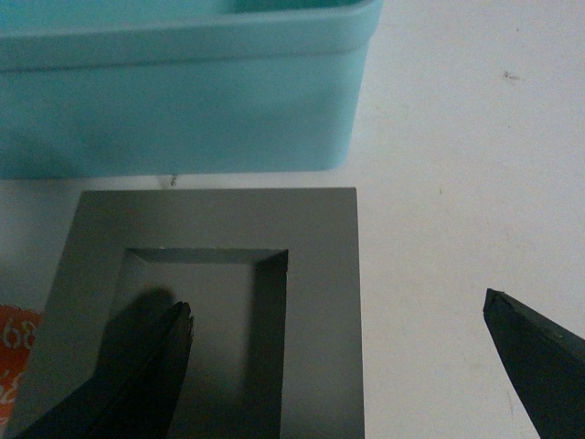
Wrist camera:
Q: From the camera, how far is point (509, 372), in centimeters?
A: Roughly 9.1 cm
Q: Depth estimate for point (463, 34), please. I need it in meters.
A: Roughly 0.255 m
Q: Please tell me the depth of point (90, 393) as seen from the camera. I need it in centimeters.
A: Roughly 6.8 cm
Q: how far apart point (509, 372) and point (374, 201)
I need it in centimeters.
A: Roughly 12.6 cm
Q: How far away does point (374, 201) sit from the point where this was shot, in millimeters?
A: Roughly 207 mm
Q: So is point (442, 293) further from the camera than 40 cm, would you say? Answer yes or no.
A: No
